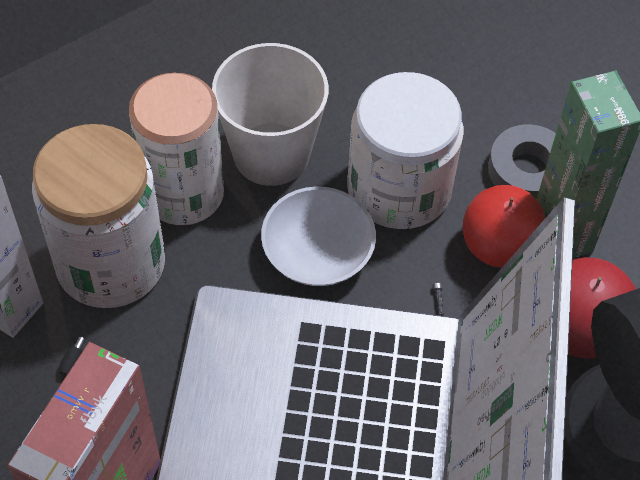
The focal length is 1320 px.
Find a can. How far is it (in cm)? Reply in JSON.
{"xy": [180, 145], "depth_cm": 97.3}
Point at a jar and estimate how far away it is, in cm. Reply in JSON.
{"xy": [99, 215], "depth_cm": 92.0}
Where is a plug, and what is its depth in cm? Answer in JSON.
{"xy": [71, 356], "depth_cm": 99.7}
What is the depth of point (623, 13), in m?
1.20
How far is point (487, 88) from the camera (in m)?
1.15
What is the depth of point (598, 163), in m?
0.94
